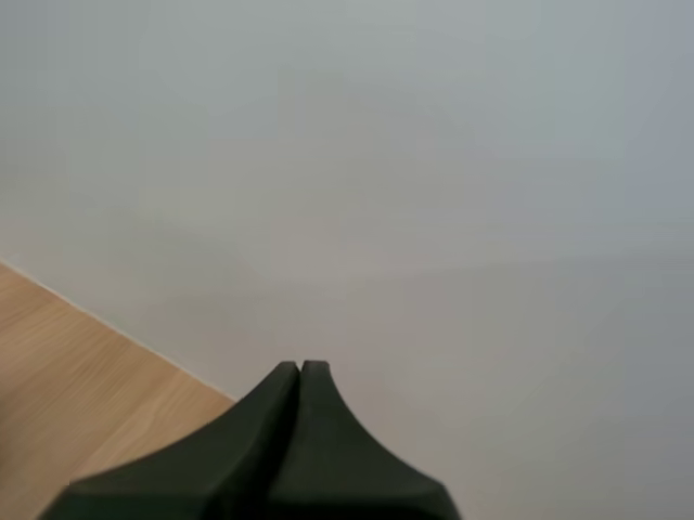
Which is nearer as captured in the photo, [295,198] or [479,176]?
[479,176]

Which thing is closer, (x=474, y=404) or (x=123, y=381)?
(x=474, y=404)

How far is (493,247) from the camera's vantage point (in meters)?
0.303

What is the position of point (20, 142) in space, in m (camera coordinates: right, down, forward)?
(-0.343, -0.127, 0.433)

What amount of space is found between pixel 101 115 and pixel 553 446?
0.501 meters

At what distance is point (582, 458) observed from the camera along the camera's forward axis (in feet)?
1.202

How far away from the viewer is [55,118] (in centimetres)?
39.5

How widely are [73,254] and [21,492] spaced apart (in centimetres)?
25.2

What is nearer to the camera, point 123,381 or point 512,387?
point 512,387

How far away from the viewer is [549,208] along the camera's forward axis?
0.906ft

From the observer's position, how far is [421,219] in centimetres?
31.3

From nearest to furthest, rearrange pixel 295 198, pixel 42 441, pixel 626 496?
1. pixel 295 198
2. pixel 626 496
3. pixel 42 441

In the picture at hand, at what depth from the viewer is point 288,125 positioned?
0.312 m

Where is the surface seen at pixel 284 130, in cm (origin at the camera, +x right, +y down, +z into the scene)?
(-4.9, -10.1, 31.5)

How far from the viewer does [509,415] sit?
37.3 centimetres

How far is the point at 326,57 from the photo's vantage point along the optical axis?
27.8 centimetres

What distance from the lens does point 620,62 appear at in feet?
0.738

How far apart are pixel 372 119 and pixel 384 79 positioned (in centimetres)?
2.7

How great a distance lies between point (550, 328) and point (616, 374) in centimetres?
6.1

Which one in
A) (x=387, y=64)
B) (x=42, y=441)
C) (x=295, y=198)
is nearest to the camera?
(x=387, y=64)

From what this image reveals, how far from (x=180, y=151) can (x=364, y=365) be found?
25.8 cm

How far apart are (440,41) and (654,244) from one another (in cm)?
18.5

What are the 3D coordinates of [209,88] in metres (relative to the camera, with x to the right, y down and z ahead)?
(-0.107, -0.135, 0.320)
